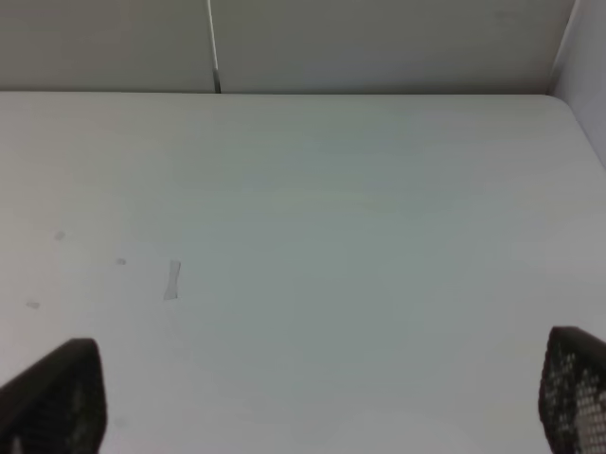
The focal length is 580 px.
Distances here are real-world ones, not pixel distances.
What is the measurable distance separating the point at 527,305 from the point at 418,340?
0.324 feet

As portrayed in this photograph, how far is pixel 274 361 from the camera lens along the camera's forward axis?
1.418 feet

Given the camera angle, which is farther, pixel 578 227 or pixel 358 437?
pixel 578 227

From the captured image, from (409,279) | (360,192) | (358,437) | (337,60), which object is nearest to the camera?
(358,437)

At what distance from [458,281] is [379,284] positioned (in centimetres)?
6.7

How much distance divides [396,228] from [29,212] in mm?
338

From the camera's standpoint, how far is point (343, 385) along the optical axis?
419 mm

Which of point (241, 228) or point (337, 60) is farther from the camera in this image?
point (337, 60)

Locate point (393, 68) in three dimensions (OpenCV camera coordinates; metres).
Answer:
(0.101, -0.183, 0.659)

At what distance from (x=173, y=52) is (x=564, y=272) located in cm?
45.7

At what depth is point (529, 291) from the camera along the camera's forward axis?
0.48 metres

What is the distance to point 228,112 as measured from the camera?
64.9 cm

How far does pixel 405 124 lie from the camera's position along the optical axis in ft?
2.09

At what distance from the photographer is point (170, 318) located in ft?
1.51

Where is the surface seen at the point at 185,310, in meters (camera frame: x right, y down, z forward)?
(-0.096, 0.066, 0.464)

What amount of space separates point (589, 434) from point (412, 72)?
1.993 ft

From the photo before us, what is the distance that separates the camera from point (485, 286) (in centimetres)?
48.3

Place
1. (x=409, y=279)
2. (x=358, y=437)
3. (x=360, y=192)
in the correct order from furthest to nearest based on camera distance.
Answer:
(x=360, y=192) → (x=409, y=279) → (x=358, y=437)

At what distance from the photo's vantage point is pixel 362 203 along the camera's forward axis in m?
0.55

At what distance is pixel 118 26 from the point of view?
0.62 metres

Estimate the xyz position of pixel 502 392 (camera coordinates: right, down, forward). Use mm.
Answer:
(141, 118, 416)

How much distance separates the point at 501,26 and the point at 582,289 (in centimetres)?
30.4
